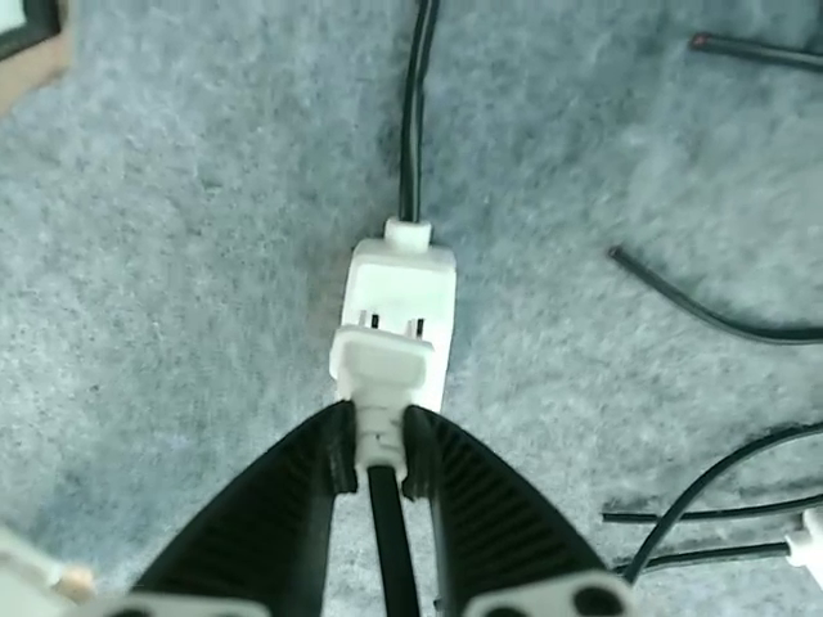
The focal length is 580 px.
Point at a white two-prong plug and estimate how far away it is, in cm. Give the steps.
Position in the image: (392, 339)
Endpoints: (334, 338), (447, 356)
Size in the image = sqrt((447 - 334)^2 + (356 - 338)^2) = 114 px
Real size: about 2.8 cm
Distance from the camera = focal length * real size / size in the image = 580 * 2.8 / 114 = 14.2 cm
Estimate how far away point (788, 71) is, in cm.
13.9
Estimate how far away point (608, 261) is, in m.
0.16
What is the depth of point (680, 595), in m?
0.22
